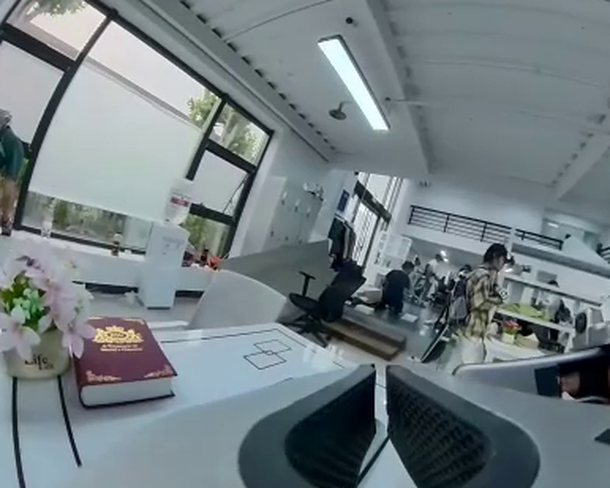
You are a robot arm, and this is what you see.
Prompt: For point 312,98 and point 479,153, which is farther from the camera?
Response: point 312,98

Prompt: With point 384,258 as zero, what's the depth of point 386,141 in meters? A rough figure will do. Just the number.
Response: -1.1

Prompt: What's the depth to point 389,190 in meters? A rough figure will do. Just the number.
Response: 4.4

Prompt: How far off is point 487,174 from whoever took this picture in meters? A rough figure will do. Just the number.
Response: 2.7

